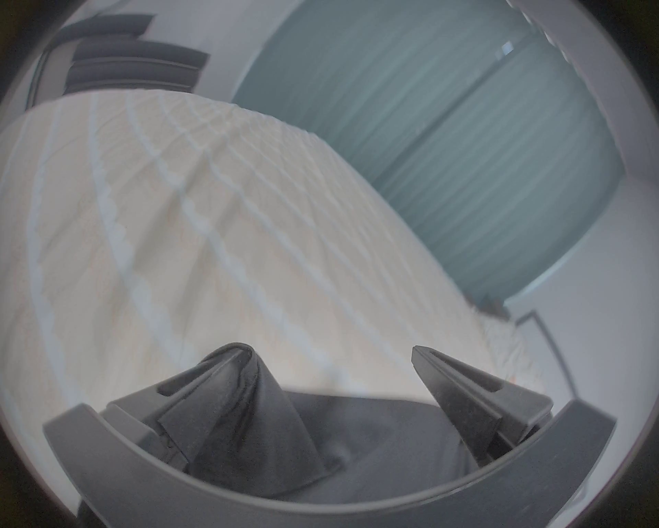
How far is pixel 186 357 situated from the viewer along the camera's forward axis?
0.09 metres

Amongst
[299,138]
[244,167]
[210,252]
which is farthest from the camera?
[299,138]

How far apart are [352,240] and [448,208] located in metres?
1.26

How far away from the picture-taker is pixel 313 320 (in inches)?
6.79

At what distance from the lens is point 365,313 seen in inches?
9.18

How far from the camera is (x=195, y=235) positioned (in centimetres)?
13.5

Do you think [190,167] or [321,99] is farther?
[321,99]

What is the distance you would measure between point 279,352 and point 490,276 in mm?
1865

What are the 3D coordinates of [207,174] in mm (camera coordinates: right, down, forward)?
(-154, -114, 186)

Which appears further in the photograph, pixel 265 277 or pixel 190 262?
pixel 265 277

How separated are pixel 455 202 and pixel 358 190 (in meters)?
0.99

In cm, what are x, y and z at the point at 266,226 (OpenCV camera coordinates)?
(-7.5, -4.6, 20.7)

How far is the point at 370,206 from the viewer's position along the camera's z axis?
24.49 inches

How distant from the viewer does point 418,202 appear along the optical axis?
1.24 metres

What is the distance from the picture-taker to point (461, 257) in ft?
4.22

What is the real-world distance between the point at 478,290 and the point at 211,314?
194.0cm

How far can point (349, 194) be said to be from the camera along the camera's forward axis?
1.791ft

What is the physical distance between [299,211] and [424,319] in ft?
1.13

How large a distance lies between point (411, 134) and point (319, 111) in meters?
0.75

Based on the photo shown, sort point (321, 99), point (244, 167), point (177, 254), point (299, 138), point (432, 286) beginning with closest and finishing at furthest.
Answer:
point (177, 254) → point (244, 167) → point (432, 286) → point (299, 138) → point (321, 99)

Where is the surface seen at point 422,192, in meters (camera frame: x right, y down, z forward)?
(0.712, -0.539, 1.200)

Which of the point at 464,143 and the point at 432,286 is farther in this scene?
the point at 464,143

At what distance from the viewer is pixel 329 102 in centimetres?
112.9
